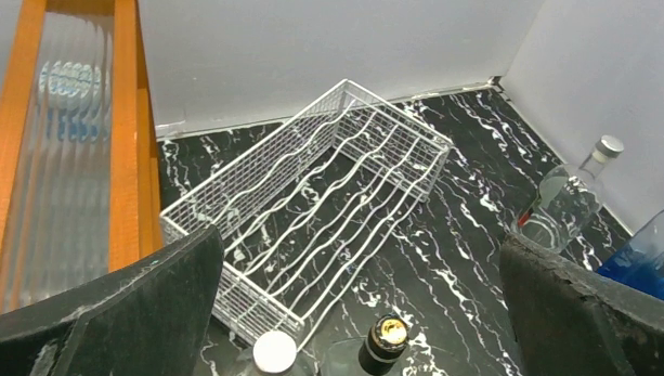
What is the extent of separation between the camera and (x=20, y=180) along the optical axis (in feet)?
1.22

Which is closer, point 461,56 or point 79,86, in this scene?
point 79,86

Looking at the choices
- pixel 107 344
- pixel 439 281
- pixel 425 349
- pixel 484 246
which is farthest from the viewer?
pixel 484 246

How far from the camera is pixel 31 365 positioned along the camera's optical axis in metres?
0.07

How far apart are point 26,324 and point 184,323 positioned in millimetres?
49

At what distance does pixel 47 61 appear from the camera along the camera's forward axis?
494 mm

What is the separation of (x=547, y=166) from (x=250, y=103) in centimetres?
59.6

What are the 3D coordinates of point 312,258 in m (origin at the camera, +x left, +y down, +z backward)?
(0.028, 0.103, -0.694)

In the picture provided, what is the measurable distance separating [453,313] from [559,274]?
60.7 centimetres

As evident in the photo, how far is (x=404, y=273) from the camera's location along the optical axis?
2.306 ft

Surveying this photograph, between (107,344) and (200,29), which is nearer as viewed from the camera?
(107,344)

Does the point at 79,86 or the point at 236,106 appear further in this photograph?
the point at 236,106

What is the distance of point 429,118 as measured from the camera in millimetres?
959

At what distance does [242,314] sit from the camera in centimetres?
58.3

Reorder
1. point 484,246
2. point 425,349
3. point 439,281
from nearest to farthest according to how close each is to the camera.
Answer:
point 425,349 → point 439,281 → point 484,246

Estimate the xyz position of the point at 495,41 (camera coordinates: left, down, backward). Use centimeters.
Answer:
(-36.1, -32.3, -100.3)

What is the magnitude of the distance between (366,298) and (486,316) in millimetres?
181

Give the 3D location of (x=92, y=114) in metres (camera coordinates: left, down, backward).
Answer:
(0.243, -0.075, -0.491)

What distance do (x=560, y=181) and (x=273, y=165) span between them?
1.493 feet

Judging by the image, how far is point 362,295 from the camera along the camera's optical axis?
0.67m

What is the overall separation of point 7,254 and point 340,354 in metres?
0.26

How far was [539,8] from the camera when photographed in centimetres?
97.1

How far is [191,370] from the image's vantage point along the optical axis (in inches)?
5.02
